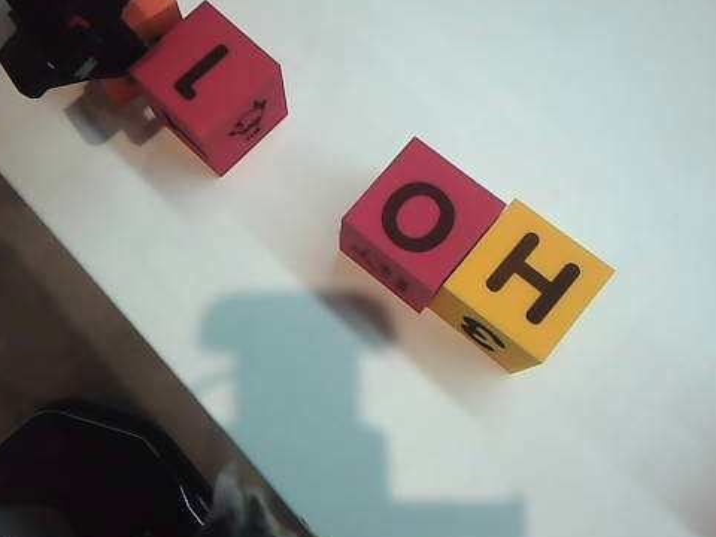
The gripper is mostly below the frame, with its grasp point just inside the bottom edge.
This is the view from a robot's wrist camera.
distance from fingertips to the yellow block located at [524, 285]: 20.7 centimeters.
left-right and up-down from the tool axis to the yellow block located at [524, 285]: Right by 9.5 centimeters, then down by 7.7 centimeters.
